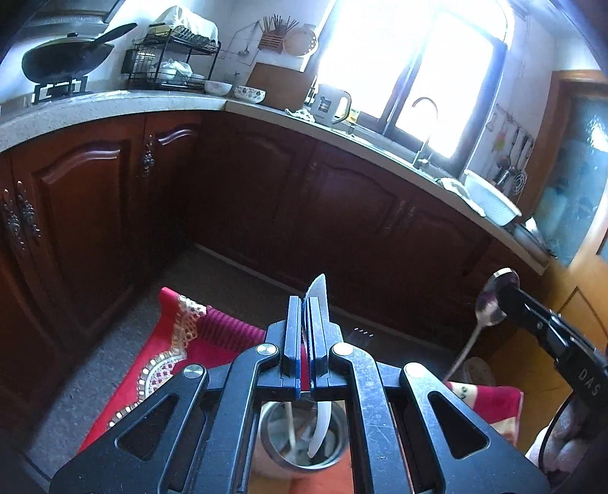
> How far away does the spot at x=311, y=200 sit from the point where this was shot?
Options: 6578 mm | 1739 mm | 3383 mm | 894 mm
894 mm
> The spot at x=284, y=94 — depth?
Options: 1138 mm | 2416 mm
1138 mm
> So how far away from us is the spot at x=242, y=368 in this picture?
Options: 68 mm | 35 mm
68 mm
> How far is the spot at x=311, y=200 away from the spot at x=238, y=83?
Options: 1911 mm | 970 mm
970 mm
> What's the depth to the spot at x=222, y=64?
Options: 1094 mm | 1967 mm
1094 mm
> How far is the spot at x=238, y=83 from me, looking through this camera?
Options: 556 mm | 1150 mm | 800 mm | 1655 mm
1150 mm
